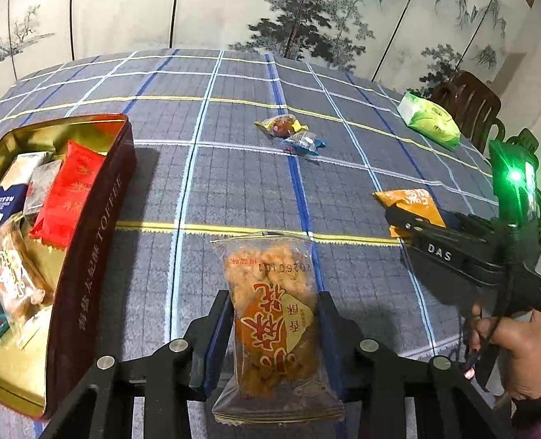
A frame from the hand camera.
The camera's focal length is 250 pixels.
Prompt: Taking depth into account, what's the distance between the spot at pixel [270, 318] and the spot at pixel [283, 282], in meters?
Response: Approx. 0.017 m

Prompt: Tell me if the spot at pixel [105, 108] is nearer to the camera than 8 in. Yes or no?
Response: No

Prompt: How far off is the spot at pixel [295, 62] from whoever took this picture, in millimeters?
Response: Approx. 511 mm

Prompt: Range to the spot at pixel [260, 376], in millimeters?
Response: Approx. 89 mm

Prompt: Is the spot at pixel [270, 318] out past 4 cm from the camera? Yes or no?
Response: Yes

